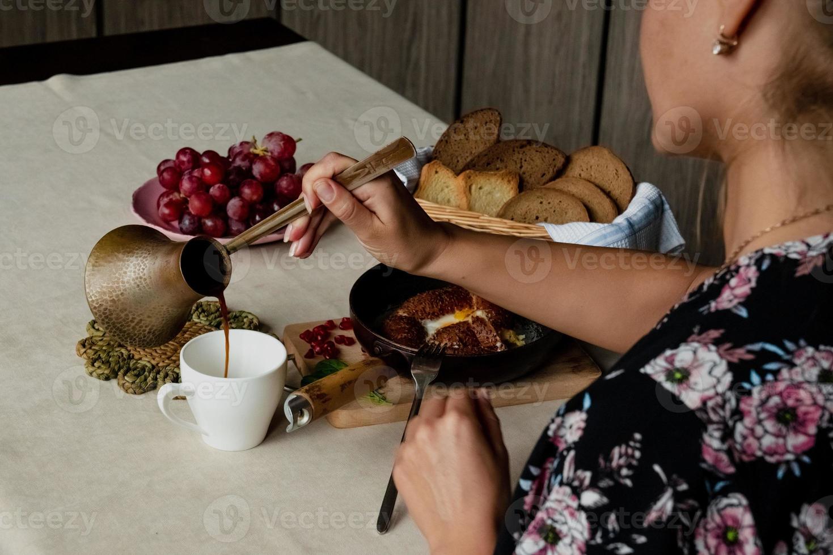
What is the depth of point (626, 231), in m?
1.800
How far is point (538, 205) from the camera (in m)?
1.839
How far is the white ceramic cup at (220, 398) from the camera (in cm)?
152.5
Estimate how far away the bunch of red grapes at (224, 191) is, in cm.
184.3
